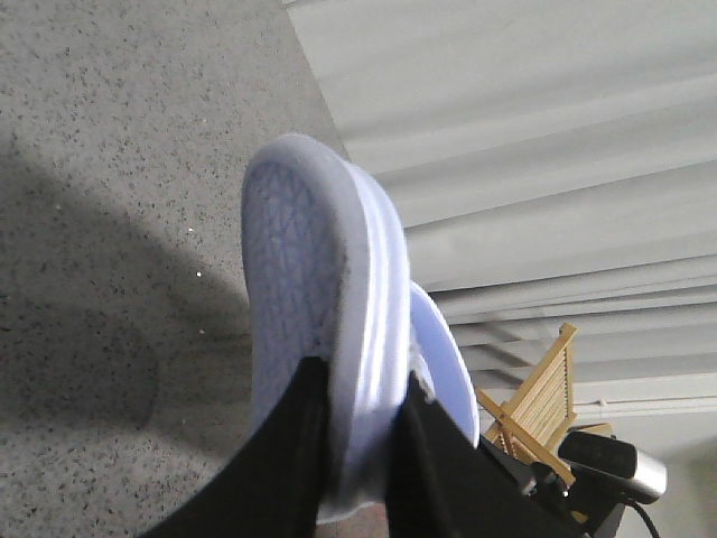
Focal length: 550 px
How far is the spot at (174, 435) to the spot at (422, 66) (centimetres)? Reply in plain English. roughly 47.9 centimeters
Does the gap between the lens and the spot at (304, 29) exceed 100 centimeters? no
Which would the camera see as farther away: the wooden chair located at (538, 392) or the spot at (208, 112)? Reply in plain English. That's the wooden chair located at (538, 392).
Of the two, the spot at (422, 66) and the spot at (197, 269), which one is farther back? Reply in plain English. the spot at (422, 66)
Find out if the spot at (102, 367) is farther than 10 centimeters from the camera yes
